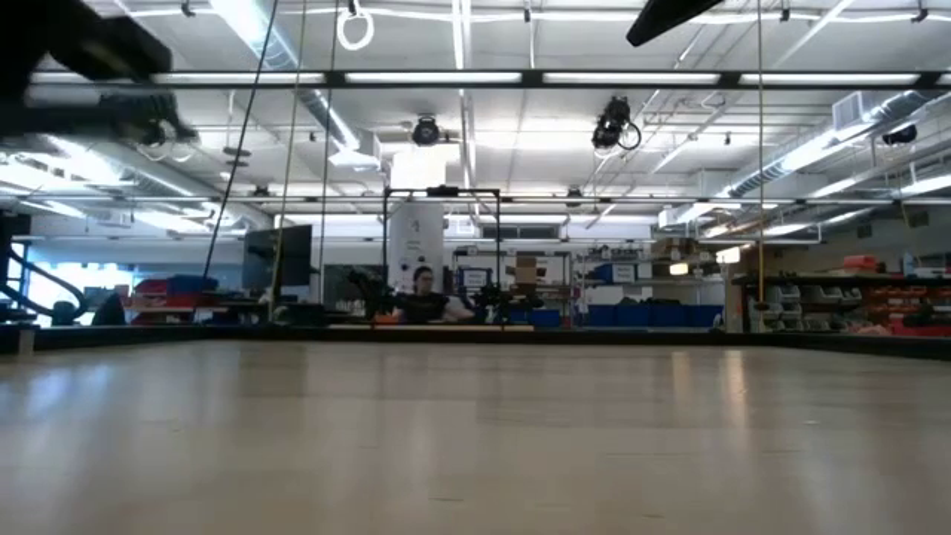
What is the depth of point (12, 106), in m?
0.224
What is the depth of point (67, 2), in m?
0.252
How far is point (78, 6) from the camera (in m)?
0.256
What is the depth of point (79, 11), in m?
0.259
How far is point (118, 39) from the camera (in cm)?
29.3
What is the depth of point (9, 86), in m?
0.223
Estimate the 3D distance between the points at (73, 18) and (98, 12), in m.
0.049
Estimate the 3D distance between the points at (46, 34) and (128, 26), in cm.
4.9
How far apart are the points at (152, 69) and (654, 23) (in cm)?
31.5
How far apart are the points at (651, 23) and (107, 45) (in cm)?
32.7
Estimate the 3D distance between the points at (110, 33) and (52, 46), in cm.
5.7
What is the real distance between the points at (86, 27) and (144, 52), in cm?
3.8
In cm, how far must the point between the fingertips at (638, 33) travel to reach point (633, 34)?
1.9
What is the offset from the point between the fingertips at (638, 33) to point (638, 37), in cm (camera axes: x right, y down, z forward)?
0.6, -0.5, 1.7
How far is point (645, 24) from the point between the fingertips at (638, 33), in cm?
2.3
